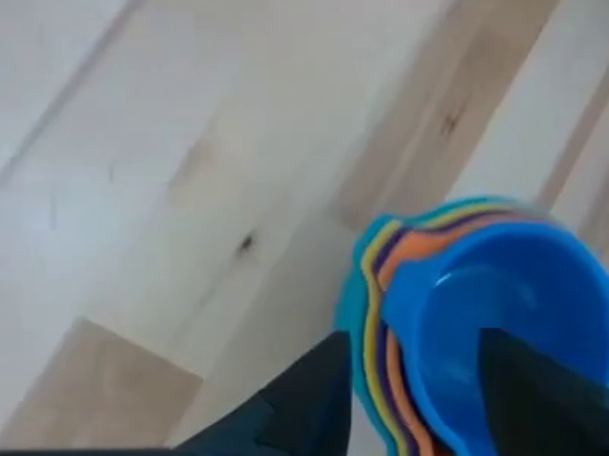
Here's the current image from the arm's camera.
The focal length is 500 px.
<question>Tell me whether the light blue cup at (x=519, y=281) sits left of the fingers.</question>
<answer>No.</answer>
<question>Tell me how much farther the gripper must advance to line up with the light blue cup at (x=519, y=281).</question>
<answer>The light blue cup at (x=519, y=281): 4.6 centimetres.</answer>
